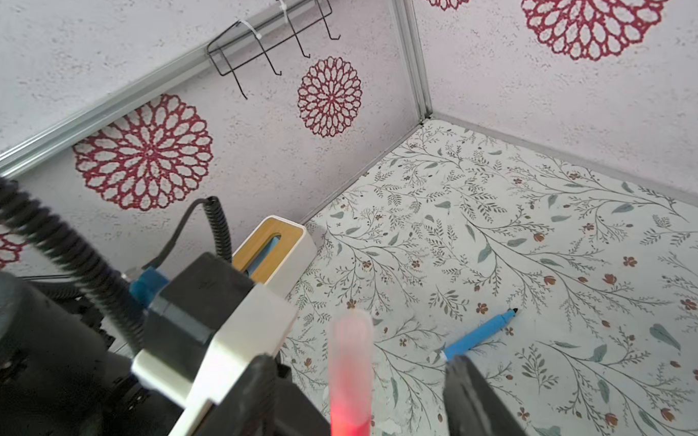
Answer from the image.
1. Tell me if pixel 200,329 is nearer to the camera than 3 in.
No.
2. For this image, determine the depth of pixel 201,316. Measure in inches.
4.8 in.
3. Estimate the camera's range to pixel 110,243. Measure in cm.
63.4 cm.
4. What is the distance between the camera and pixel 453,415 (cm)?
9.2 cm.
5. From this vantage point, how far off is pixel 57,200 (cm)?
56.1 cm.
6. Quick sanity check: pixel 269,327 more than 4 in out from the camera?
Yes.
